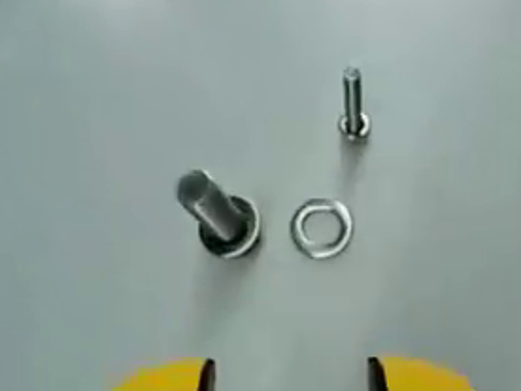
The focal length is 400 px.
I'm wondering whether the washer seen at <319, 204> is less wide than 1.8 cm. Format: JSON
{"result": false}
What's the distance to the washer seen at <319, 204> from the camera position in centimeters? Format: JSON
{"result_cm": 23.5}
